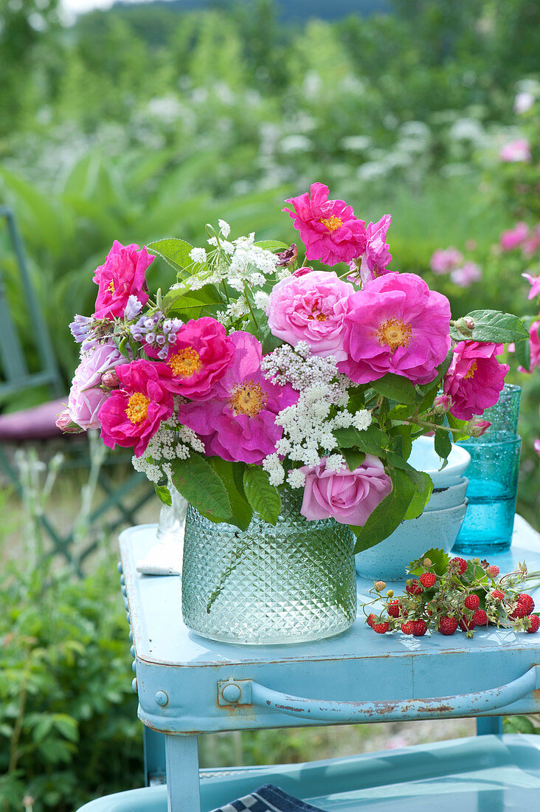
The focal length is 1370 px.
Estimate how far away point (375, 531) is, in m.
1.117
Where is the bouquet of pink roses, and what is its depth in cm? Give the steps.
Location: (282, 371)
Endpoints: (81, 358), (500, 384)
Size in the image = √((500 - 81)² + (384 - 358)²) = 420 px
True size ≈ 33.4 cm
Distance = focal length · true size / size in the image = 1370 · 33.4 / 420 = 108.9 cm
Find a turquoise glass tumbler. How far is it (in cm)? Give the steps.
Location: (490, 497)
Endpoints: (481, 557), (502, 437)
Size in the image = √((502 - 481)² + (557 - 437)²) = 122 px
True size ≈ 12.3 cm
Distance = focal length · true size / size in the image = 1370 · 12.3 / 122 = 138.1 cm
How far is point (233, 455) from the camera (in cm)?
107.8
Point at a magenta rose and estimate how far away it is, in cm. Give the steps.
Location: (240, 408)
Endpoints: (225, 459), (256, 339)
Size in the image = √((256 - 225)² + (459 - 339)²) = 124 px
True size ≈ 9.8 cm
Distance = focal length · true size / size in the image = 1370 · 9.8 / 124 = 108.3 cm
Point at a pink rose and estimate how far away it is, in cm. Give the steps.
Location: (395, 330)
Endpoints: (345, 373), (441, 293)
Size in the image = √((441 - 345)² + (373 - 293)²) = 125 px
True size ≈ 9.7 cm
Distance = focal length · true size / size in the image = 1370 · 9.7 / 125 = 106.3 cm
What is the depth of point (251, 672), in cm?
111.9
